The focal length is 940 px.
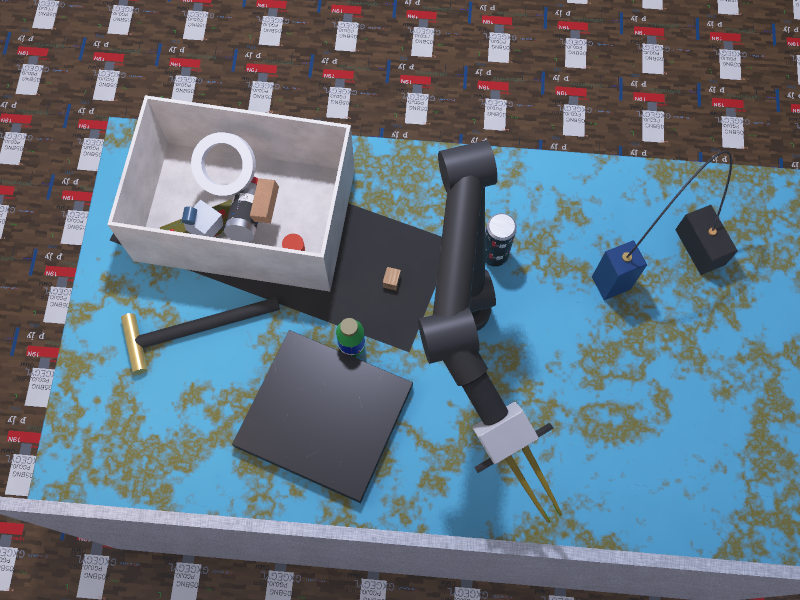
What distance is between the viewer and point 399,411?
1.661 m

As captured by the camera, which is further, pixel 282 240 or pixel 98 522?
pixel 282 240

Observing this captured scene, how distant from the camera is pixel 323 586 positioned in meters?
2.184

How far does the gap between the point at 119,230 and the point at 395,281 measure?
500mm

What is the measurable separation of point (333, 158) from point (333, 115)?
0.828m

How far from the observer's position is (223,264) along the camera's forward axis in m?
1.719

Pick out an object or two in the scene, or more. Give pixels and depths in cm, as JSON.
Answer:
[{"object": "block", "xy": [205, 221], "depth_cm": 170.4}, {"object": "hammer", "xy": [185, 329], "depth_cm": 171.3}]

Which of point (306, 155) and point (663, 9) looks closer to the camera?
point (306, 155)

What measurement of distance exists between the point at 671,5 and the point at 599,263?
1354mm

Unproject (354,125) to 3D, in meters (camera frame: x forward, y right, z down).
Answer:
(2.589, -0.125, -0.481)

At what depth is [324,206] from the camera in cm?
182.0

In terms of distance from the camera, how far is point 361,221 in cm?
181.2

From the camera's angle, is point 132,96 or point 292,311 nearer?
point 292,311

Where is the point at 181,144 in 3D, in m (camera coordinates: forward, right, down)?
(1.858, -0.432, -0.307)

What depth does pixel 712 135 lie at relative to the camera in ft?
8.468

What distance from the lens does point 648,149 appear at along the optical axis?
2.566 meters

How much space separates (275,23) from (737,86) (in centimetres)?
131.9

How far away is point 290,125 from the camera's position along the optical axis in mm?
1714
